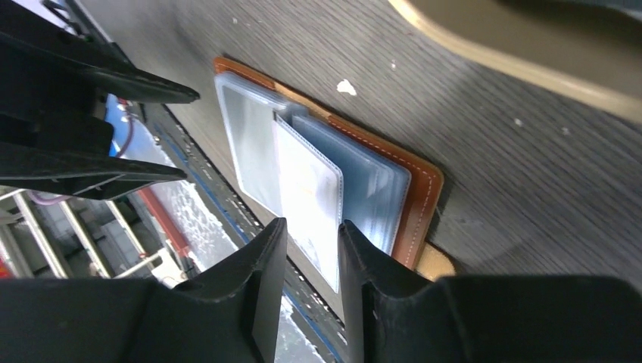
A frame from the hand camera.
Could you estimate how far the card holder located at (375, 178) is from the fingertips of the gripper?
3.7 centimeters in a straight line.
